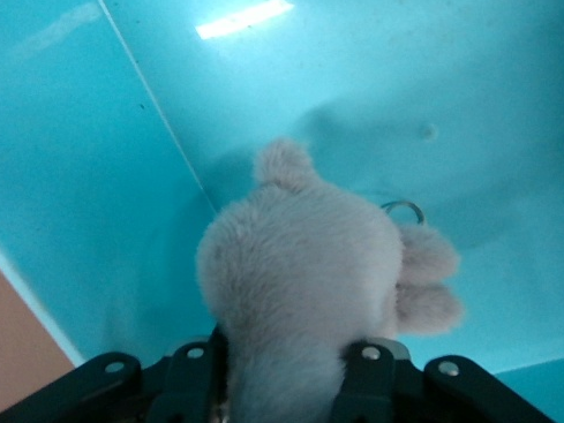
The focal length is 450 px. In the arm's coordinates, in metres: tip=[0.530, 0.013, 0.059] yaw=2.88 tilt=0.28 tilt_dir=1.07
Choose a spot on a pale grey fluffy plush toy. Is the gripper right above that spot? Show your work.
Pale grey fluffy plush toy: pixel (309, 271)
Going straight down, the gripper lands at: (309, 244)
Offset right in the image ≈ 0.009 m
Offset up in the image ≈ 0.041 m, ignoring height (the point only appears below the landing spot because of the viewpoint)
Image right, in the arm's axes = (cos(yaw), sin(yaw)) = (cos(2.88), sin(2.88)) = (-0.966, 0.259)
Image up, in the arm's axes = (-sin(yaw), cos(yaw)) = (-0.259, -0.966)
Move = offset right · image right + offset up · image up = 0.009 · (-0.966, 0.259) + 0.041 · (-0.259, -0.966) = (-0.019, -0.037) m
Target = tip + move = (0.530, 0.013) + (-0.019, -0.037) = (0.511, -0.024) m
Length of the move = √((-0.019)² + (-0.037)²) = 0.042 m
Lined up (within 0.02 m)? 0.042 ≥ 0.02, so no
